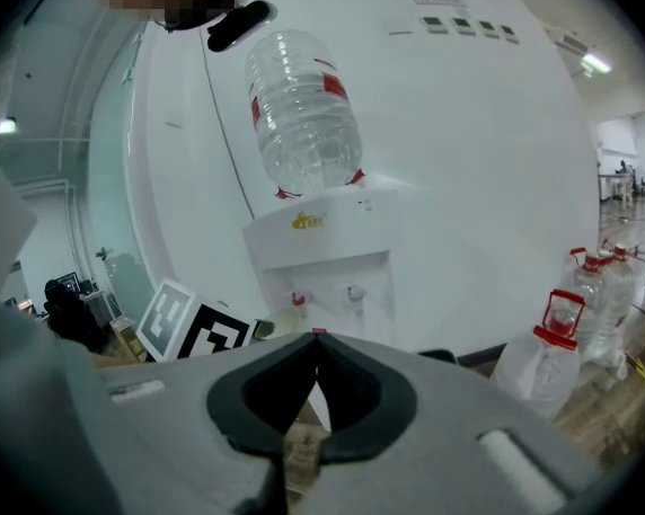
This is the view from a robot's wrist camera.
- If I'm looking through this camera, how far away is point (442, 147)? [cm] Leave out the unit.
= 41.6
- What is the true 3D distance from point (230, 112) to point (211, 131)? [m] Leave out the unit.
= 0.124
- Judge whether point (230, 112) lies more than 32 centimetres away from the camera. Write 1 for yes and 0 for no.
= 1
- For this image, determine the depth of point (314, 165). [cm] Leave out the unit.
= 32.3
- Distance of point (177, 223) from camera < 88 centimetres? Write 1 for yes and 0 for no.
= 1
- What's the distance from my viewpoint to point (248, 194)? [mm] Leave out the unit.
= 593
